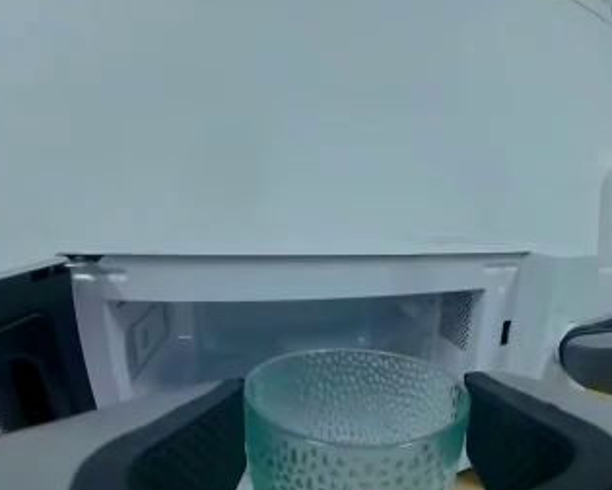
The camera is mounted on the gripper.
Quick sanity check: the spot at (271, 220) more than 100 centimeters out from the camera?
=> No.
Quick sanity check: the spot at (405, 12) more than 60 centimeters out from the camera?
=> Yes.
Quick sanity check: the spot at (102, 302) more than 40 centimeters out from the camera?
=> No.
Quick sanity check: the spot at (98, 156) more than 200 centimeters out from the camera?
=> No.
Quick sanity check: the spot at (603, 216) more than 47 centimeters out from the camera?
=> Yes.
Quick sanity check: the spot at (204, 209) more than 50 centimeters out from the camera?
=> Yes.
